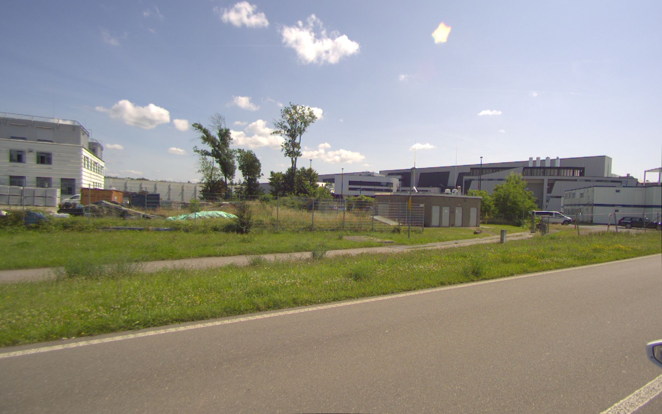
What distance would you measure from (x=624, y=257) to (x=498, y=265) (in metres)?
6.24

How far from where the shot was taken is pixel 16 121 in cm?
5046

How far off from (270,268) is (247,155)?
2760 inches

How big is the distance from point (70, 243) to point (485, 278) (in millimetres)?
15497

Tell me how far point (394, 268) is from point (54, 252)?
1252cm

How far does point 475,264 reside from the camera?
7.91 metres

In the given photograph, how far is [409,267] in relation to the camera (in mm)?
7933

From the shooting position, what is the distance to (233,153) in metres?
72.7

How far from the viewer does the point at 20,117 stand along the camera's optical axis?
1993 inches

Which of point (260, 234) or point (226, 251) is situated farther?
point (260, 234)

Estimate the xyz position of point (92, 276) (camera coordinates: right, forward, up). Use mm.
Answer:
(-6499, 9139, -1726)

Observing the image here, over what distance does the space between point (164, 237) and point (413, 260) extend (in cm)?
1277

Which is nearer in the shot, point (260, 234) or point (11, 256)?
point (11, 256)

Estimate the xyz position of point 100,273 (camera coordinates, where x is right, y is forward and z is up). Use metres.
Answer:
(-6.21, 9.06, -1.63)

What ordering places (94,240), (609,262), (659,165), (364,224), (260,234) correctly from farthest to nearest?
(659,165) → (364,224) → (260,234) → (94,240) → (609,262)

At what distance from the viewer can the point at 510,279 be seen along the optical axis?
748 cm

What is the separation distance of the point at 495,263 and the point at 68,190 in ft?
220

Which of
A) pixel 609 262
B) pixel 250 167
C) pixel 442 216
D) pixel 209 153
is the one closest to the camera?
pixel 609 262

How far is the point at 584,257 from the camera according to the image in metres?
10.6

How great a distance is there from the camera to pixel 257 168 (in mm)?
77301

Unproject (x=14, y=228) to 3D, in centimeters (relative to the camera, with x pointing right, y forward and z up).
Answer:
(-1485, 1578, -87)

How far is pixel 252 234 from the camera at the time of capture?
18.7 meters

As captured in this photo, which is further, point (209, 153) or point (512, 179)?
point (209, 153)
